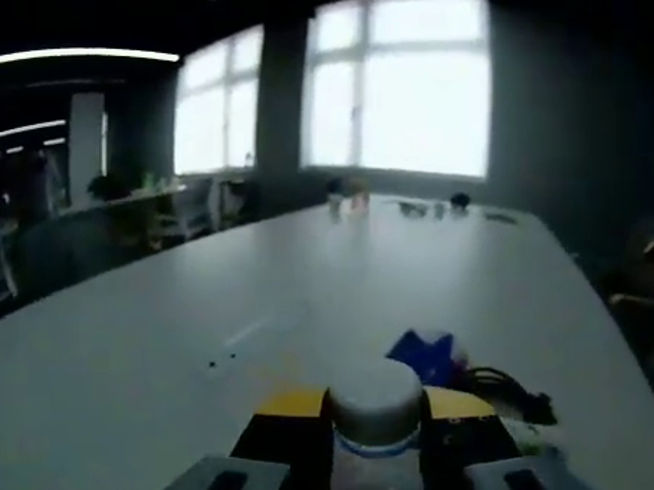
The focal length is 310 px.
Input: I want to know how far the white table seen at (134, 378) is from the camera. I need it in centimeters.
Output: 32.4 centimeters
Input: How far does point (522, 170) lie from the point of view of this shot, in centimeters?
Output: 194.5 centimeters
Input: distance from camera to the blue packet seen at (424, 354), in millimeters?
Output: 305 millimeters
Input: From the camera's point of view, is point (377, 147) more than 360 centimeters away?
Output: no
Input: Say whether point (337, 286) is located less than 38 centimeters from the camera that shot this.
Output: no
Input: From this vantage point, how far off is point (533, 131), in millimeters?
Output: 1817 millimeters
